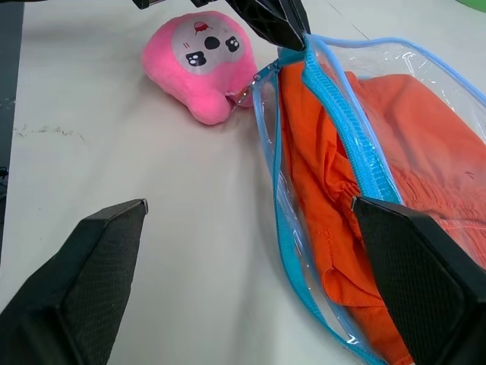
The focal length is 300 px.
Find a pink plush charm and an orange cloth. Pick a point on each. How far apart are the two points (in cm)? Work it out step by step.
Pink plush charm: at (198, 57), depth ≈ 22.8 cm
Orange cloth: at (405, 119), depth ≈ 25.7 cm
Difference in the image plane ≈ 18.0 cm
Depth difference = 25.7 − 22.8 = 2.9 cm
Total distance = √(difference in the image plane² + depth difference²) = √(18.0² + 2.9²) = 18.2 cm
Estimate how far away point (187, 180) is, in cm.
22.5
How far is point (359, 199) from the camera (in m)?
0.100
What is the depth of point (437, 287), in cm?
6.1
